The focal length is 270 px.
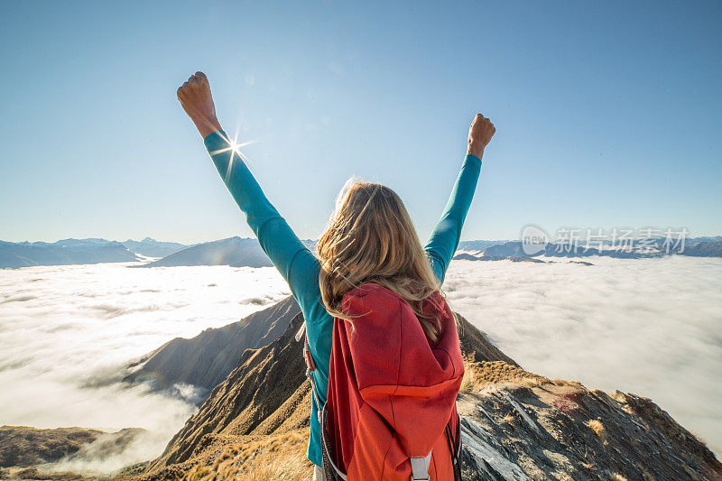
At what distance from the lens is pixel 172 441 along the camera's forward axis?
194ft

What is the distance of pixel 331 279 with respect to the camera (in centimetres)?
149

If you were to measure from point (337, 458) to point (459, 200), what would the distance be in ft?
7.58

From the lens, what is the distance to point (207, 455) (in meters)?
12.1

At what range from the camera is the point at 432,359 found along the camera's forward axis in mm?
1146

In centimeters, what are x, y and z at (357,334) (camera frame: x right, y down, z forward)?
(-1, 42, 121)

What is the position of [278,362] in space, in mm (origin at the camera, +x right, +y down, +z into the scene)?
(-13626, 20104, 45000)

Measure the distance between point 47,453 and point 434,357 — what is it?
103288mm

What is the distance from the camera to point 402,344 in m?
1.18

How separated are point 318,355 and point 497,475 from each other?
5886 mm

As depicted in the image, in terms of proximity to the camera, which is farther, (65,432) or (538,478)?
(65,432)

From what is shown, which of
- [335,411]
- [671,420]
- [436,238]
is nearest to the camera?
[335,411]

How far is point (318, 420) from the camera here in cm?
216

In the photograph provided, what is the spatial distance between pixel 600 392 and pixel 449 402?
17578mm

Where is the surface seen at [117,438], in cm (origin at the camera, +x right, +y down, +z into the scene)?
(-6923, 5626, 7762)

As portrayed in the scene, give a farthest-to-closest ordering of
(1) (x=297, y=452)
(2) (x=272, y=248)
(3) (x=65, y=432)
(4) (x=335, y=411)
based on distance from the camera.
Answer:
1. (3) (x=65, y=432)
2. (1) (x=297, y=452)
3. (2) (x=272, y=248)
4. (4) (x=335, y=411)

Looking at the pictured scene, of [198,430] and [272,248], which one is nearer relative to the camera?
[272,248]

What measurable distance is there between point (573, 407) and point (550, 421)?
2.25 meters

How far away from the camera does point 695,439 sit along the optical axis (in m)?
13.5

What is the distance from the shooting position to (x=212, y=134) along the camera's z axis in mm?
2133

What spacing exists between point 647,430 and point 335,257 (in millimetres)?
18179

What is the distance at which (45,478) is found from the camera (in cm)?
4212

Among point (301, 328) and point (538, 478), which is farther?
point (538, 478)
